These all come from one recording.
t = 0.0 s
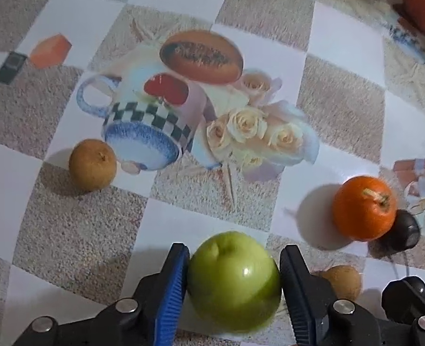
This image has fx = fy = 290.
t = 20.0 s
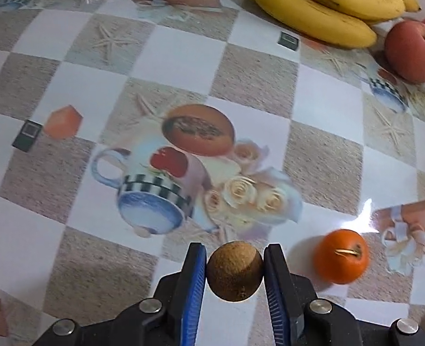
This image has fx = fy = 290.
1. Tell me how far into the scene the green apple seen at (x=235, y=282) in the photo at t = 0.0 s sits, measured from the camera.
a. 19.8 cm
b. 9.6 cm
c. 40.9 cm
b
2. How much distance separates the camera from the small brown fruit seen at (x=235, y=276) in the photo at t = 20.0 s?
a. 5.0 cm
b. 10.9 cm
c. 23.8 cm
b
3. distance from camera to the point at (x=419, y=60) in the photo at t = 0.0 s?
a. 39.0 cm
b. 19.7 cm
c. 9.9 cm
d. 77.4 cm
b
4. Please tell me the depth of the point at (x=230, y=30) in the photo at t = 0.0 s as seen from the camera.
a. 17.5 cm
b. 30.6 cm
a
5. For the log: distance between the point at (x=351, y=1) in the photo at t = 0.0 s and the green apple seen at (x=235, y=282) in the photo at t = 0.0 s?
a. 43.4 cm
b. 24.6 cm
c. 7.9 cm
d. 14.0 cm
b
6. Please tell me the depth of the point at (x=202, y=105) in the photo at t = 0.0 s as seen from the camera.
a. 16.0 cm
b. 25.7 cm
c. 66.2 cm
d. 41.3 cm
a
